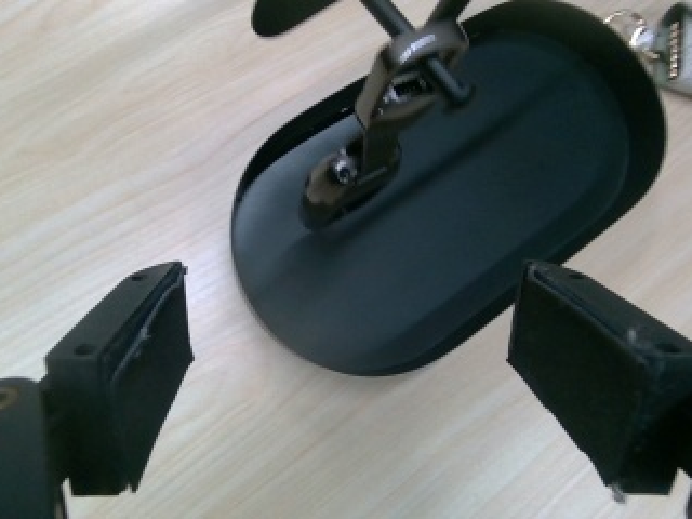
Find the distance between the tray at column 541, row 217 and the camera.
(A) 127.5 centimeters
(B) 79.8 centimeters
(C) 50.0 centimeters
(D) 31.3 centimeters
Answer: D
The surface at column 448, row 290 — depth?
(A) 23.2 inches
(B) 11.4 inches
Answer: B
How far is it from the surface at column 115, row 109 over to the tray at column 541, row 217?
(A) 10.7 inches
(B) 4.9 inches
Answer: A
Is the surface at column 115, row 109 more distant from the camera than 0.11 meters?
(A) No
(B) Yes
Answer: B
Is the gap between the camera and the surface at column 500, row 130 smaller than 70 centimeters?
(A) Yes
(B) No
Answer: A
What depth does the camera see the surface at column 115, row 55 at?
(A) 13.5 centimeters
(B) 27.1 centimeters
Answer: B
